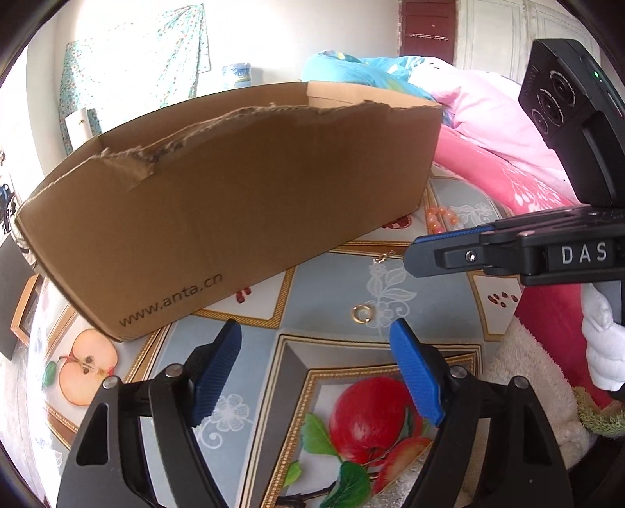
Question: what's the real distance the spot at pixel [421, 177] to the spot at pixel [513, 327]
(in centimeters) A rough figure will do. Format: JSON
Answer: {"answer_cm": 15}

Question: Figure out whether the spot at pixel [277, 167] or the spot at pixel [413, 279] is nearer the camera. Format: JSON
Answer: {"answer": "spot at pixel [277, 167]"}

Question: Depth comparison between the spot at pixel [453, 120] and the spot at pixel [421, 177]: which is farther? Format: JSON
Answer: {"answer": "spot at pixel [453, 120]"}

Question: The spot at pixel [513, 327] is how far from the camera? (in centimeters) A rough figure will do. Format: JSON
Answer: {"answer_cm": 13}

Question: Measure how far the spot at pixel [413, 279] and the spot at pixel [421, 436] are from each other. (in centimeters) A rough figure will do. Format: JSON
Answer: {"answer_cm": 11}

